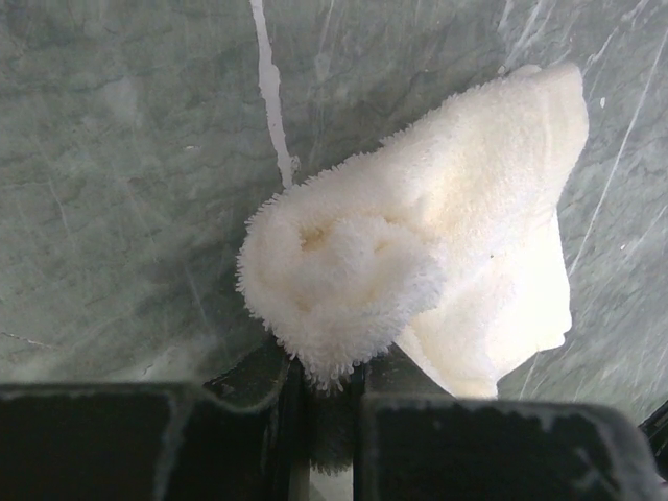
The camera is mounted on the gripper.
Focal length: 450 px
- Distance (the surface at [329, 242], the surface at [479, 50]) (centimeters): 10
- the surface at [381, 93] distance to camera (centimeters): 14
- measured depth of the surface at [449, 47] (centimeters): 15
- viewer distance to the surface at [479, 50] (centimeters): 16
